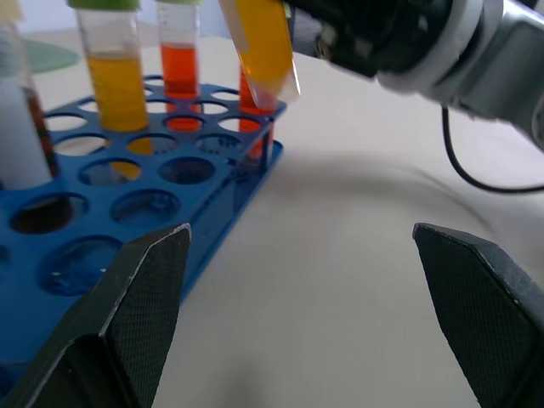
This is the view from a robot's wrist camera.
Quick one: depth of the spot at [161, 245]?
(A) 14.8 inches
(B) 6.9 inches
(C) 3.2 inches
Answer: C
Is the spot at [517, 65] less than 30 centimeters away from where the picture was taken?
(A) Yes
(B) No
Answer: A
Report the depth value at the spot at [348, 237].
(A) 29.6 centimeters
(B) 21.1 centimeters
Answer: B
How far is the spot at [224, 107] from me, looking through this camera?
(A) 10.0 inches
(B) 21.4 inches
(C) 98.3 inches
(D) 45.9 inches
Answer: A
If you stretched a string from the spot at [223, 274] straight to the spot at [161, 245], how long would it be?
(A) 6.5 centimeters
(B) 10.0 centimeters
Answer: B
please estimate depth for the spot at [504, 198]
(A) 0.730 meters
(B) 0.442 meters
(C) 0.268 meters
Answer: C
